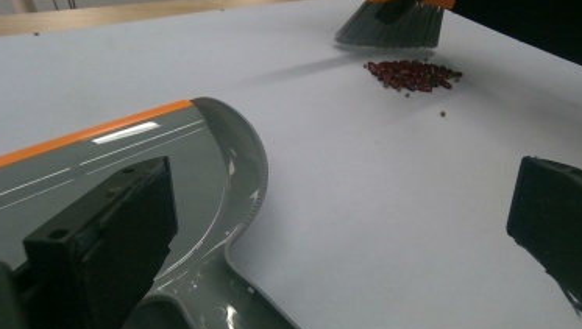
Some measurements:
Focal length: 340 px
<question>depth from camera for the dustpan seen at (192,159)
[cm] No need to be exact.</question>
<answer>Looks like 22 centimetres.</answer>
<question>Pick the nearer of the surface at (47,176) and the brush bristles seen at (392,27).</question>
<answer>That would be the surface at (47,176).</answer>
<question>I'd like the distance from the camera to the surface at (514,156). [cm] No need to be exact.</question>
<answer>I'd estimate 28 centimetres.</answer>
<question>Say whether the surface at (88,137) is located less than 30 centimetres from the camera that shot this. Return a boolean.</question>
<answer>True</answer>
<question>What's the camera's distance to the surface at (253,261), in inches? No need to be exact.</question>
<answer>It's about 7 inches away.</answer>
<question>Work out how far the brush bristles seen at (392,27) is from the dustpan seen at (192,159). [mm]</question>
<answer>Just about 291 millimetres.</answer>
